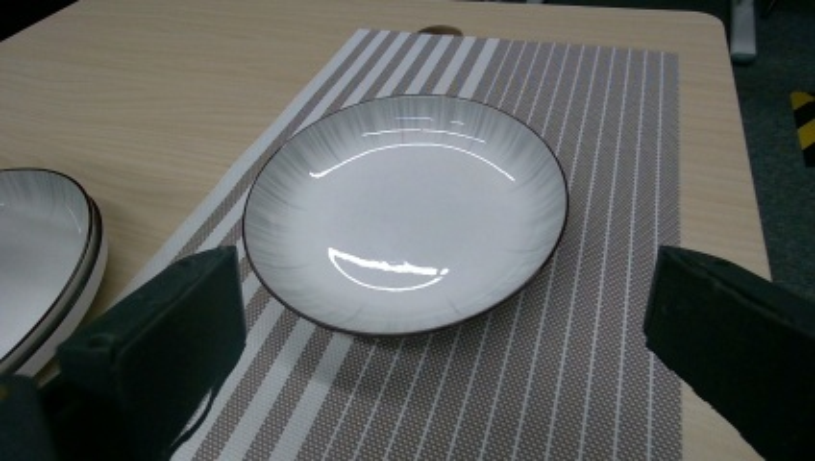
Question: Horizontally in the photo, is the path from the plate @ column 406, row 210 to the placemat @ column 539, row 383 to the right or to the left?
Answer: right

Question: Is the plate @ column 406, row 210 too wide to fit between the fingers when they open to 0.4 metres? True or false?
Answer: false

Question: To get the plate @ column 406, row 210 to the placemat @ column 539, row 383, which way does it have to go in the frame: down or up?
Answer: down

